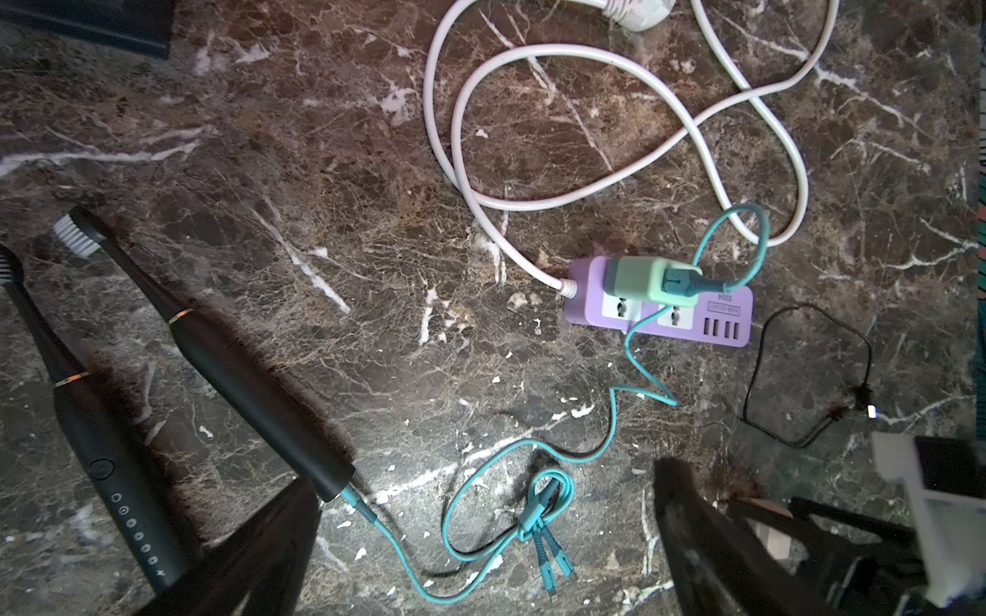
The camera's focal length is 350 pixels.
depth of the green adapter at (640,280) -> 22 cm.
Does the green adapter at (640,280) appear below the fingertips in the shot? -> No.
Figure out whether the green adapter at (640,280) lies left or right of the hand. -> Right.
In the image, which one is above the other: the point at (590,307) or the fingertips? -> The point at (590,307).
